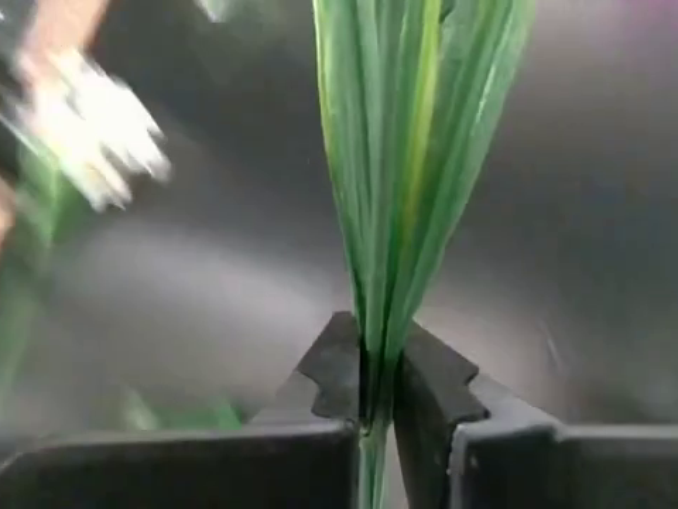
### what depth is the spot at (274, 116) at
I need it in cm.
Roughly 37.0 cm from the viewpoint.

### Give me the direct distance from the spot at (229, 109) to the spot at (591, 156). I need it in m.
I'd say 0.294 m.

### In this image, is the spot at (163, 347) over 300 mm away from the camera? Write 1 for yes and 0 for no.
1

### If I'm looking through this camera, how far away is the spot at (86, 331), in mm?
It's 437 mm away.

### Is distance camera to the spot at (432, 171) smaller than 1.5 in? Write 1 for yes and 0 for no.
0

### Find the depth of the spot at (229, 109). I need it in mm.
I'd say 405 mm.

